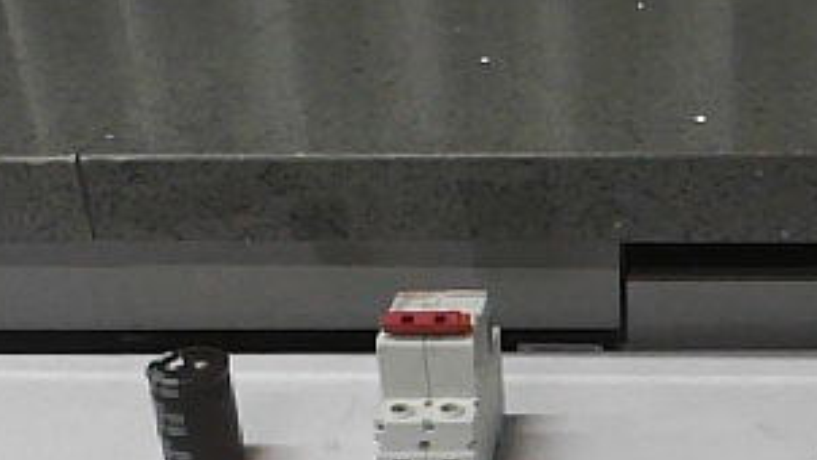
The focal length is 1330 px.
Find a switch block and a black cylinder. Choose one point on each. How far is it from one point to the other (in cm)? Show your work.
Switch block: pixel (439, 409), depth: about 46.9 cm
Black cylinder: pixel (198, 415), depth: about 49.8 cm
Difference in the image plane: about 9.2 cm
Depth difference = 49.8 - 46.9 = 2.9 cm
Total distance = sqrt(difference in the image plane^2 + depth difference^2) = sqrt(9.2^2 + 2.9^2) = 9.6 cm
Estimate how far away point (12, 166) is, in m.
0.567
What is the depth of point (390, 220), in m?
0.564
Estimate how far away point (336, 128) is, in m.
0.589
